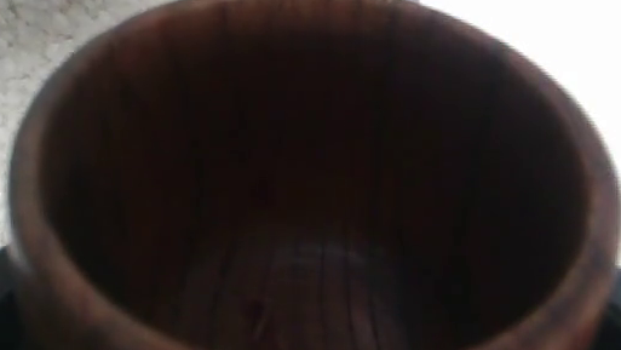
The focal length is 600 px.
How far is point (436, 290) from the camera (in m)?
0.115
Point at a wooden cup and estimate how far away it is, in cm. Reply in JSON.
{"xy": [311, 201], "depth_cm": 12.4}
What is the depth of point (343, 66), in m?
0.108
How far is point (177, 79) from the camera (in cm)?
10.2
